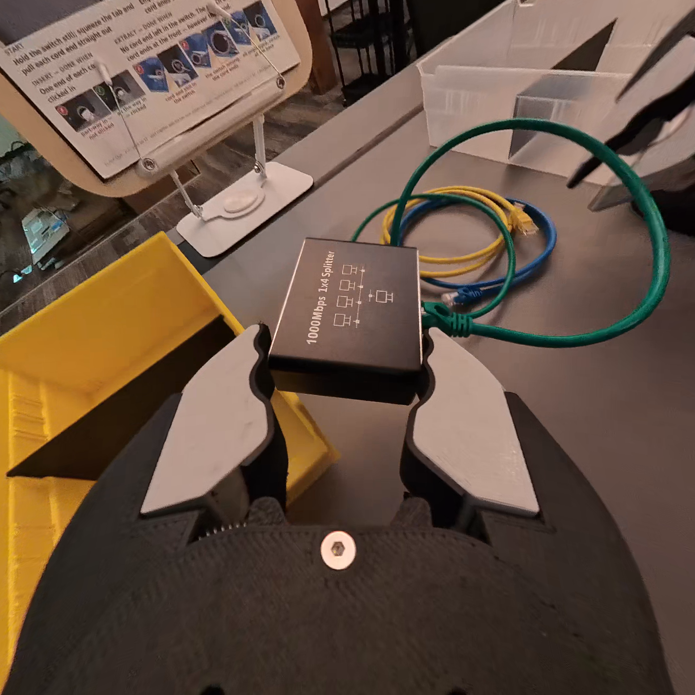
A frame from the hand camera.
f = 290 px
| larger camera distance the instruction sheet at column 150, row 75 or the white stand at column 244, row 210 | the white stand |
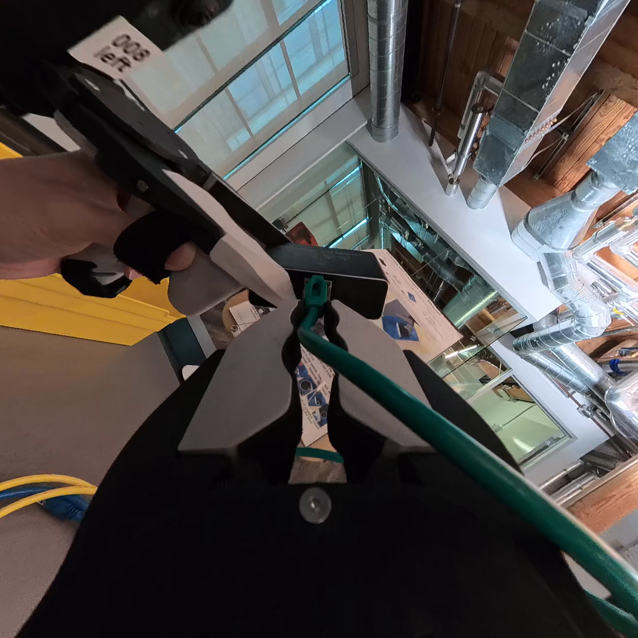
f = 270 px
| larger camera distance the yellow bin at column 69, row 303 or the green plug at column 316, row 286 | the yellow bin |
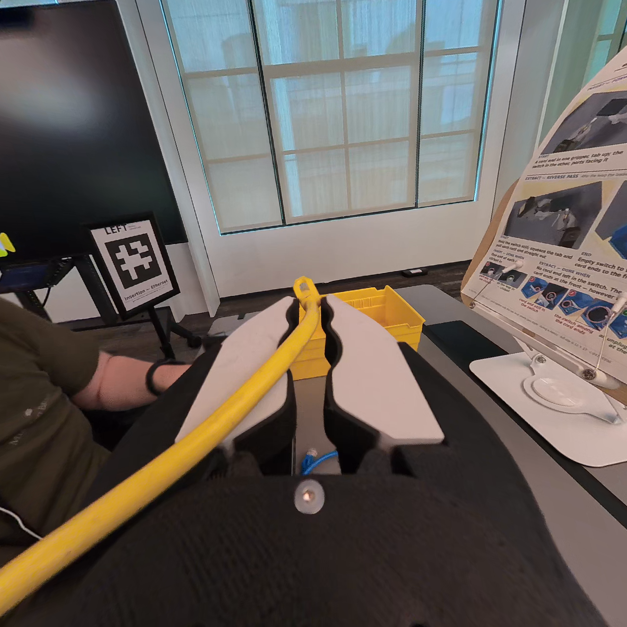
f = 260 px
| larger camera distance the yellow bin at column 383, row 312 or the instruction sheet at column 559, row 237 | the yellow bin |
